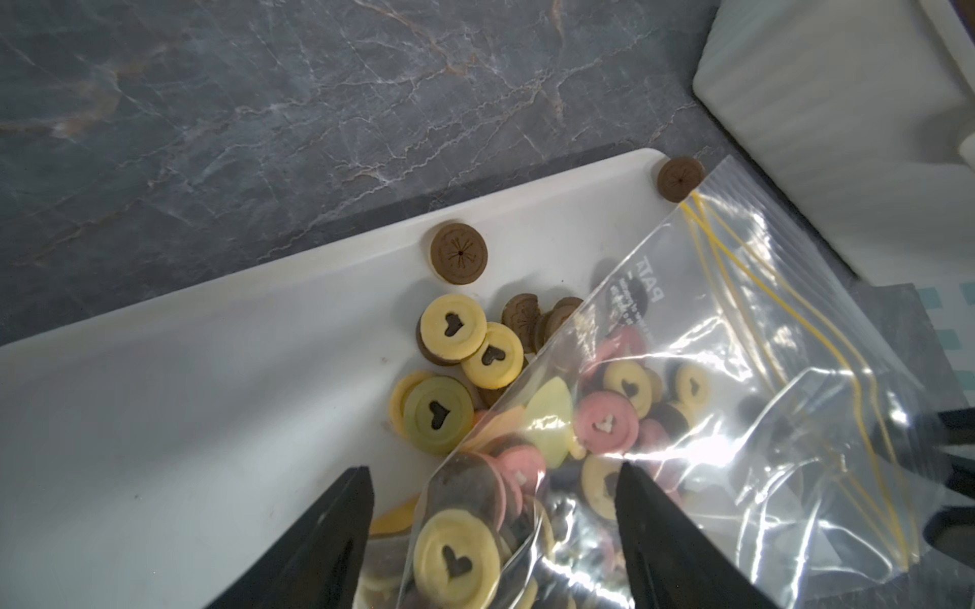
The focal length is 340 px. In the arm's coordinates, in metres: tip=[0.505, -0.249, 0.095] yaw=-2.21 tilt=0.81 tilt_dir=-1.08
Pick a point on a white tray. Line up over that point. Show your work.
White tray: at (188, 413)
Where the gripper would land: (435, 452)
Gap right in the picture ≈ -0.093 m
Gap up in the picture ≈ 0.017 m
Picture right, in the arm's axes = (cos(yaw), sin(yaw)) = (cos(-2.21), sin(-2.21)) = (-0.597, -0.803)
Picture up, in the arm's axes = (-sin(yaw), cos(yaw)) = (0.803, -0.597)
Move = gap right * picture right + gap up * picture up = -0.093 * (-0.597, -0.803) + 0.017 * (0.803, -0.597) = (0.069, 0.065) m
Target = tip + move = (0.505, -0.249) + (0.069, 0.065) = (0.574, -0.184) m
Length of the move = sqrt(0.069^2 + 0.065^2) = 0.095 m
Lined up before the move (within 0.02 m)? 0.095 >= 0.02, so no
